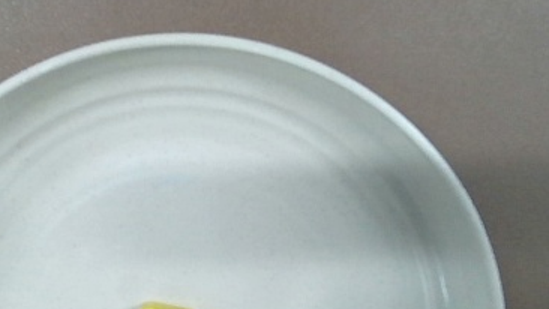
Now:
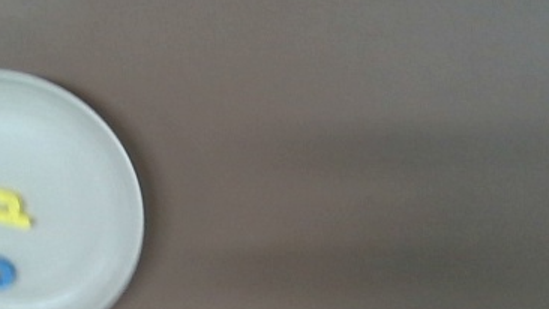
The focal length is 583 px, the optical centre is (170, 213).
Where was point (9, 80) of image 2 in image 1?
[211, 55]
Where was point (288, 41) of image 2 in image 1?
out of view
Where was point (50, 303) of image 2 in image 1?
out of view
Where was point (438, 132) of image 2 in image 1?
out of view
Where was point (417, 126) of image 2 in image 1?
out of view
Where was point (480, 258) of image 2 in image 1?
out of view
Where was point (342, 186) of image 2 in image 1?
out of view
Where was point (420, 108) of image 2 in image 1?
out of view
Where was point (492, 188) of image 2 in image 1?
out of view
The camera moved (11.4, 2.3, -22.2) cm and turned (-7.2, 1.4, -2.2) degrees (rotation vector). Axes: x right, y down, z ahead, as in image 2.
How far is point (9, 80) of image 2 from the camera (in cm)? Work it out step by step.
Match in image 1: (211, 55)
Lens distortion: small
Without the rotation = (211, 55) rotated by (7.2, -1.4, 2.2) degrees = (206, -25)
Disparity in x = 206 - 9 = 197 px
Pixels from centre = 206 - 170 = 36 px
Depth = (focal length × move right - pixels from centre × move ahead) / disparity = (583 × 11.4 - 36 × (-22.2)) / 197 = (6646.2 - (-799.2)) / 197 = 7445.4 / 197 = 37.8 cm
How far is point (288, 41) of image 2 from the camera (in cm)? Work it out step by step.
Match in image 1: out of view, so can't triangulate
Depth ≈ 38.9 cm
